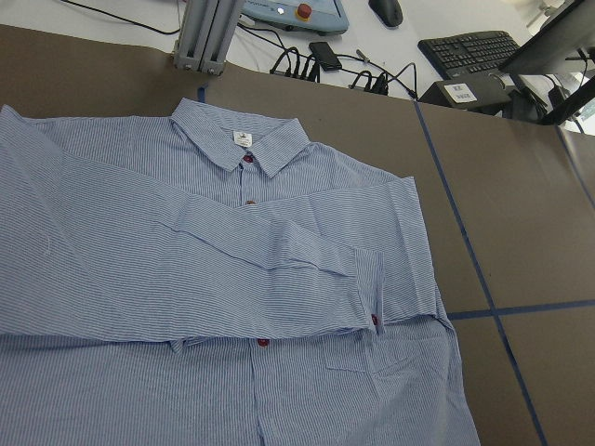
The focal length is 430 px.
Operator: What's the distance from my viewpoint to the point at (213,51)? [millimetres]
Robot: 581
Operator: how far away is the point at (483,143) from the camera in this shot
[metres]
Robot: 0.825
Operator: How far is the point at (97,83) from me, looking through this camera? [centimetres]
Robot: 53.3
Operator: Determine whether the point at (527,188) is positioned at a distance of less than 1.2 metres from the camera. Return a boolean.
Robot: true
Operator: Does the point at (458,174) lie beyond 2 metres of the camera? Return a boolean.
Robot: false
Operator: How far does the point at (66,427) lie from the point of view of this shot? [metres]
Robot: 0.355
